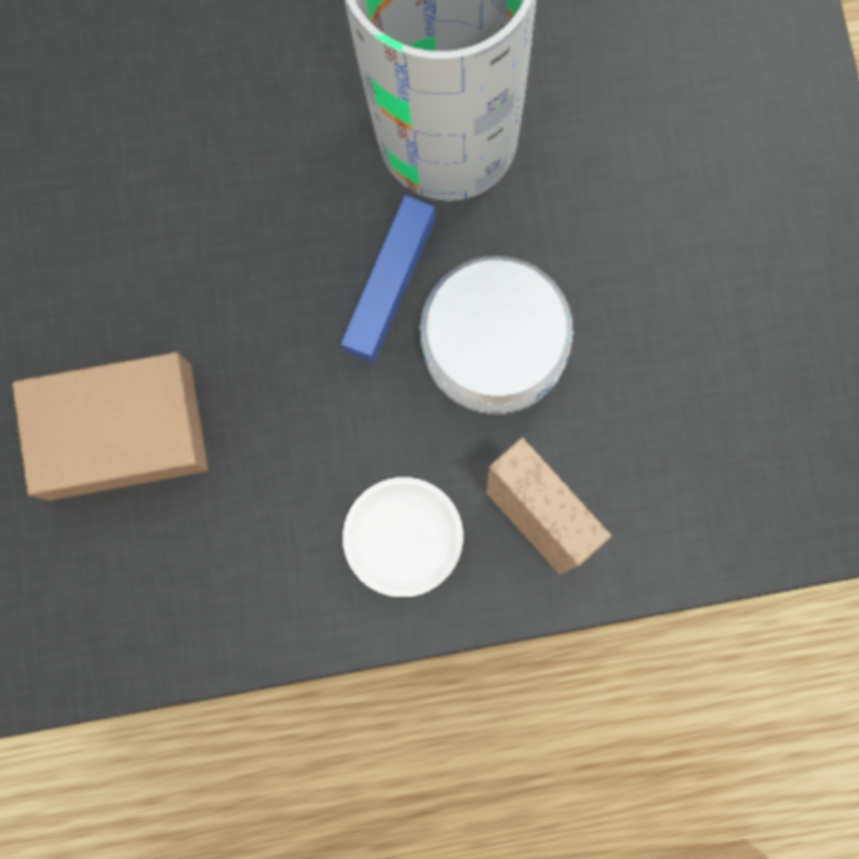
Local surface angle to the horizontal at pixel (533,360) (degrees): 0
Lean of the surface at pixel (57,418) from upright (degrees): 90
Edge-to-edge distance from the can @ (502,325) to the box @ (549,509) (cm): 3.3
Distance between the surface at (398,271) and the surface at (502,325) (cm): 7.2
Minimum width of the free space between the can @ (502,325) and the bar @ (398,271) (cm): 1.9
